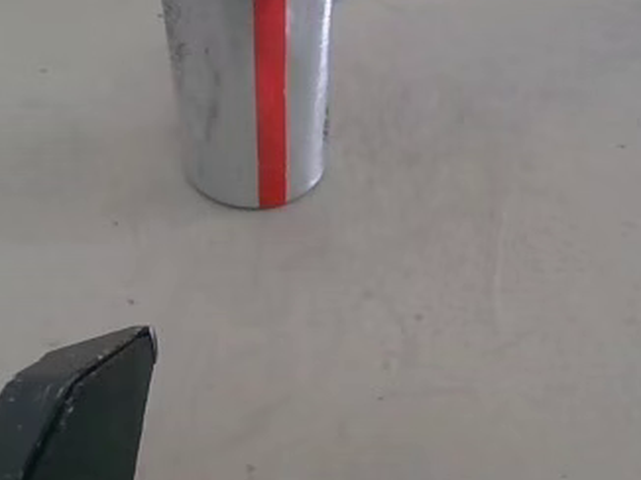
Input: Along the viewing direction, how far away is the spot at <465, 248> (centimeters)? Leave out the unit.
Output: 25.1
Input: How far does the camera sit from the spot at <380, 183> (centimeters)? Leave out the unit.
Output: 27.2
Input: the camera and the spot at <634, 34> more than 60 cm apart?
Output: Nope.
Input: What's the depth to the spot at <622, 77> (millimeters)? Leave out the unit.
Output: 316
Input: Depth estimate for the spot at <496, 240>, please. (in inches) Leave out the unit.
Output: 10.0
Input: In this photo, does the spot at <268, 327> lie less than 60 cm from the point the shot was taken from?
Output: Yep.
